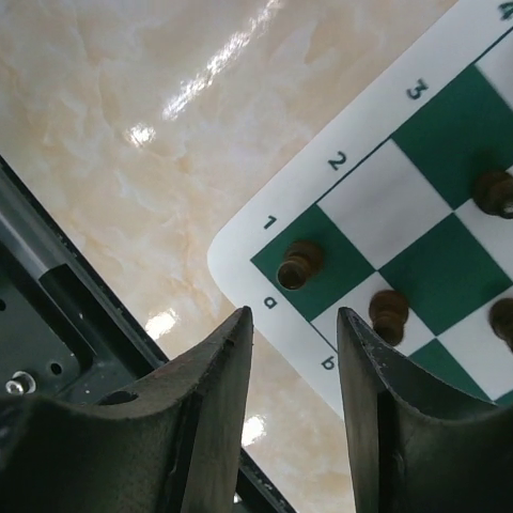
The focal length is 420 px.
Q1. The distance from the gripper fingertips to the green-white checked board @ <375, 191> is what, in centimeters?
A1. 5.7

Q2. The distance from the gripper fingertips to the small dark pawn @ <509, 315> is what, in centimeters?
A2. 7.9

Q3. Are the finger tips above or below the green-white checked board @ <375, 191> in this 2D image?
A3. below

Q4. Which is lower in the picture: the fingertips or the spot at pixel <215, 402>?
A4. the spot at pixel <215, 402>

